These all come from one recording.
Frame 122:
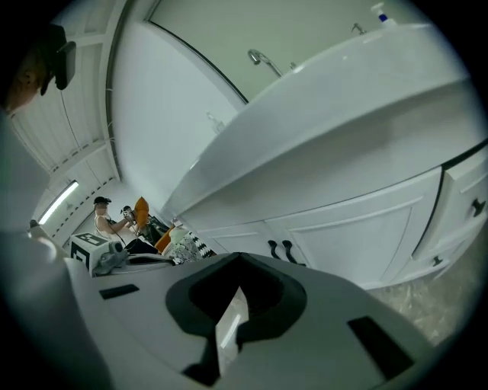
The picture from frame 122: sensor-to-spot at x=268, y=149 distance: 8.6 centimeters
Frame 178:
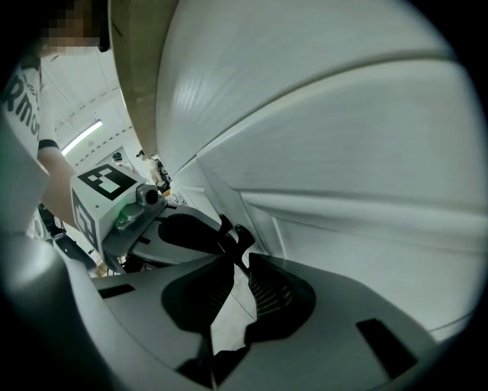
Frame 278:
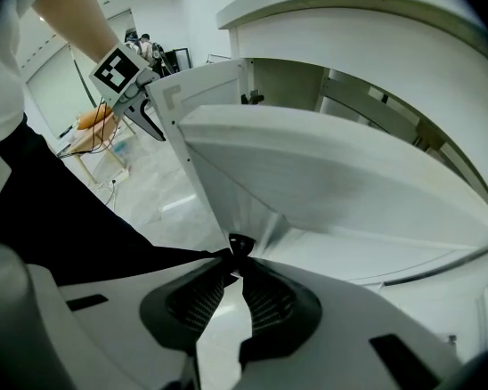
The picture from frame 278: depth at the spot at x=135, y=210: 84.8 centimeters
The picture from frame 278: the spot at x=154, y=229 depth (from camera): 74.9 centimeters
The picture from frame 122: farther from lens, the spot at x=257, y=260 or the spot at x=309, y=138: the spot at x=257, y=260
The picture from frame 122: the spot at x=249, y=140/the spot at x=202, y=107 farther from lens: the spot at x=202, y=107
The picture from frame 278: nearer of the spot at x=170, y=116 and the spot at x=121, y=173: the spot at x=170, y=116
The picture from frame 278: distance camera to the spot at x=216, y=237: 69.5 centimeters
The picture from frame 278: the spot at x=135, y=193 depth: 95.4 centimeters
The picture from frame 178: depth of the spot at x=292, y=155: 4.0 centimeters
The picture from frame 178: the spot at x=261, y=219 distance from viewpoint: 8.4 centimeters
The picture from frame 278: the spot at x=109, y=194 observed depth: 97.5 centimeters
